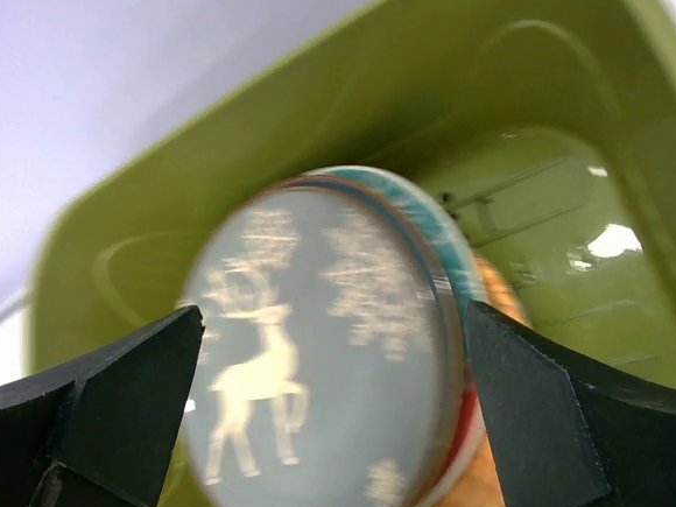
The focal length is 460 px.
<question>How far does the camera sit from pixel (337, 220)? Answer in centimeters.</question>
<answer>25.2</answer>
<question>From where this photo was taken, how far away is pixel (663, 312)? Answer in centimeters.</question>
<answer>24.6</answer>
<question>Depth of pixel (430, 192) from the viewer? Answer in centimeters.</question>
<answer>33.2</answer>
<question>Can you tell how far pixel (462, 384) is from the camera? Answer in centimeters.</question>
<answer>21.2</answer>
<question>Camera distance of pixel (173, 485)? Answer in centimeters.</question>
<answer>34.0</answer>
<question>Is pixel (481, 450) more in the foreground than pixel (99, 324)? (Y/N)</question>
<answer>Y</answer>
